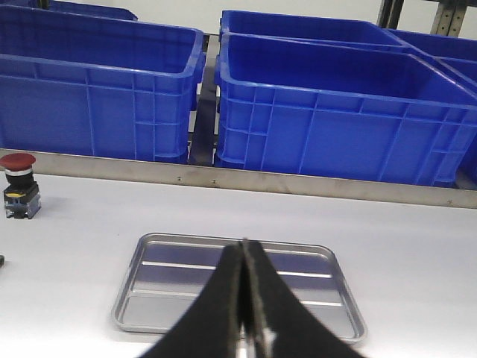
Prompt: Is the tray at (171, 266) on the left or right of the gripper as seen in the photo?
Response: left

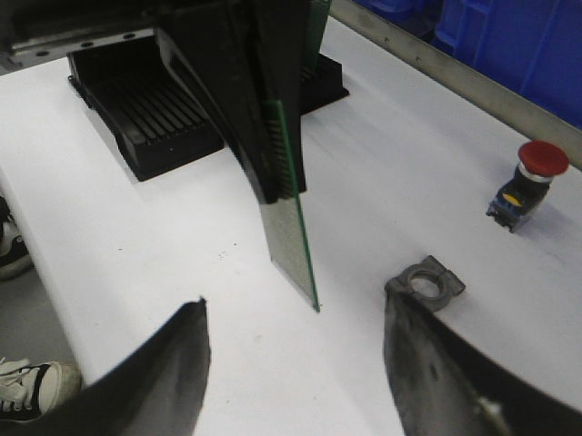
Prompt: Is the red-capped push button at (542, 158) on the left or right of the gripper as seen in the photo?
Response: right

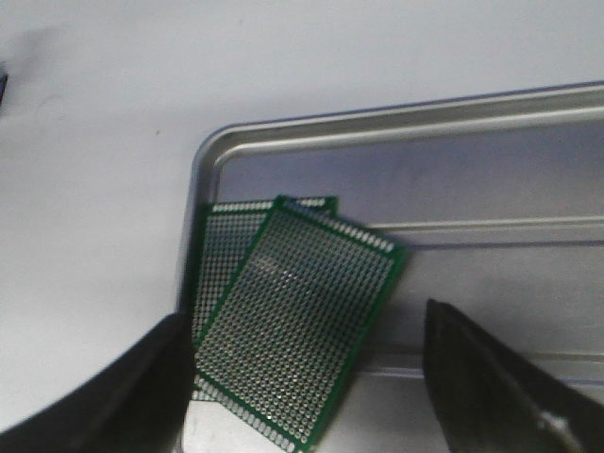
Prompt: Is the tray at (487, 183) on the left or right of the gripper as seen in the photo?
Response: right

